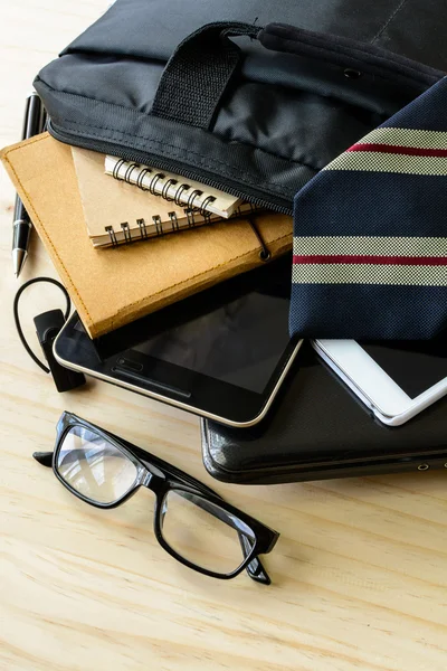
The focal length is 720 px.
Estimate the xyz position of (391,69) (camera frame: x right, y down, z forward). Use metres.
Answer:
(0.13, -0.20, 0.55)

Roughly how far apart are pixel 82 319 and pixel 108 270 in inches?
1.9

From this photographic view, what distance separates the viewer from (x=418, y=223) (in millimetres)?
543

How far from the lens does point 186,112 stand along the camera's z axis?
0.58 meters

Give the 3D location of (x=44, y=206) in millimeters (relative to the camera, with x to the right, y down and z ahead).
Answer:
(-154, -111, 622)

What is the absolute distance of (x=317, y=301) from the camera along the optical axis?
0.55 m

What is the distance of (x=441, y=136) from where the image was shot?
551 mm

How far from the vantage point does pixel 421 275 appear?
0.54 meters

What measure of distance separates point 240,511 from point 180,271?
0.64 feet

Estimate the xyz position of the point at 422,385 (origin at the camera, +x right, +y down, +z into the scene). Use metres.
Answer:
(0.15, 0.04, 0.54)

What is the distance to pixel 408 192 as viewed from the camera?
55cm

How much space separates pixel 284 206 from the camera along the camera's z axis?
1.86 feet

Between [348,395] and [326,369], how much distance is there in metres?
0.03

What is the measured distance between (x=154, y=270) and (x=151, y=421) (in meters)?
0.13

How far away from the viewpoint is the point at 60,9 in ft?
2.91

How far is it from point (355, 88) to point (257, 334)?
0.69ft

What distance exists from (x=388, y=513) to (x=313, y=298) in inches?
7.0

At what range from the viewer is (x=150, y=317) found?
0.60m
